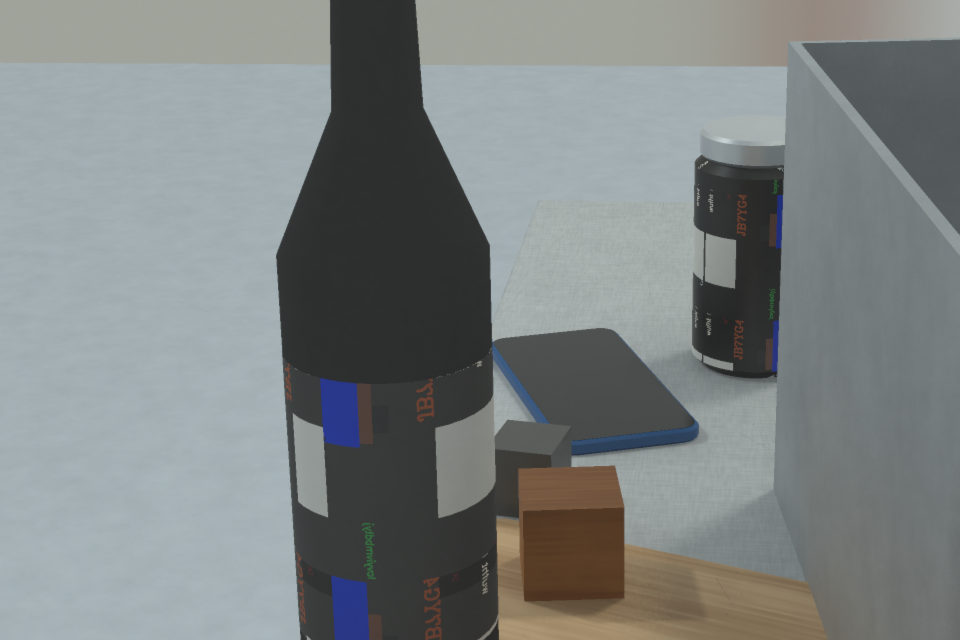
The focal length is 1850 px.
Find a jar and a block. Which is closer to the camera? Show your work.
Jar: at (738, 245), depth ~ 101.0 cm
Block: at (571, 533), depth ~ 78.7 cm
Compare the depths: 78.7 < 101.0
Closer to the camera: block
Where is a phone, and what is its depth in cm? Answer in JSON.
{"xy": [593, 390], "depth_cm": 100.6}
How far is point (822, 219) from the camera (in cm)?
75.2
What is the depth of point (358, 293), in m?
0.62
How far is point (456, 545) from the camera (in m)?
0.66
